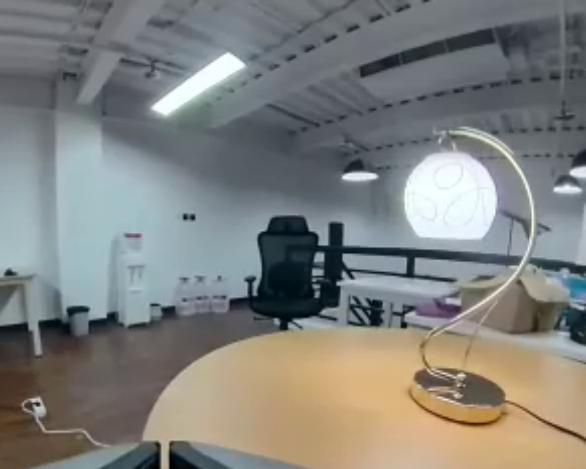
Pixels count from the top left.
In this photo, of the spot at pixel column 31, row 115 and the spot at pixel column 93, row 365, the more distant one is the spot at pixel column 31, row 115.
Subtracting the depth of the spot at pixel column 61, row 379 from that of the spot at pixel column 162, row 89 gives 2.00 metres.
In this image, the depth of the spot at pixel column 385, row 89 is roughly 3.38 metres.
